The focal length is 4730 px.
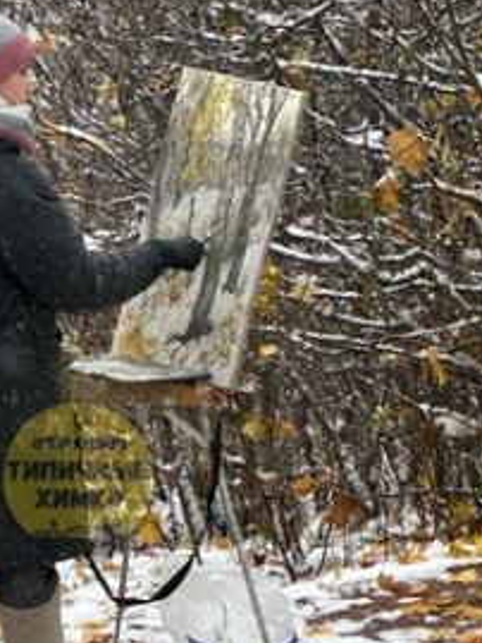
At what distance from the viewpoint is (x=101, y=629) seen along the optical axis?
18.7 m

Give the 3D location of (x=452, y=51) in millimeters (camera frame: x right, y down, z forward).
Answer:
(863, -1102, 19331)

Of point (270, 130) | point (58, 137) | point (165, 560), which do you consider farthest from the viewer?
point (58, 137)

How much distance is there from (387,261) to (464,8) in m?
1.26

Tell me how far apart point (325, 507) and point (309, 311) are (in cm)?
224

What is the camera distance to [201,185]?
594 inches

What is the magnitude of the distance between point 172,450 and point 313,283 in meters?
3.95

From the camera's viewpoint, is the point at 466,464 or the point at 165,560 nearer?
the point at 165,560

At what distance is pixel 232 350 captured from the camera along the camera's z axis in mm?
14523

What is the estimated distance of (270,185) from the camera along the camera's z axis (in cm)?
1464

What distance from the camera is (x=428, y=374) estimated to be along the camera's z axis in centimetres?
2329

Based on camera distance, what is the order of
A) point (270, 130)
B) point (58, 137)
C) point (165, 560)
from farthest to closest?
point (58, 137), point (165, 560), point (270, 130)

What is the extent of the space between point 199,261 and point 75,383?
55 centimetres

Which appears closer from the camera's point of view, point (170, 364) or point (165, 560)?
point (170, 364)

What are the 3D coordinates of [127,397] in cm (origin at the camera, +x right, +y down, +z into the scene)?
(-35, 23, 1445)

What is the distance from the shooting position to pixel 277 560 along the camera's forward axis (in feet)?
82.6

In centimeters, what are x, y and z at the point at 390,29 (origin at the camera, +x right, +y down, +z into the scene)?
(73, -143, 2318)

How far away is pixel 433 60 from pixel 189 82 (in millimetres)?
6723

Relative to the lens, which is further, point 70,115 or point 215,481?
point 70,115

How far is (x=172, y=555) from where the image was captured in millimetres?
21324

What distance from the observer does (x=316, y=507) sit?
26088 mm

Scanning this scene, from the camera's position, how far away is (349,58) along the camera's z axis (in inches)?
918

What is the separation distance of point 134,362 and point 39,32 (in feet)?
29.0
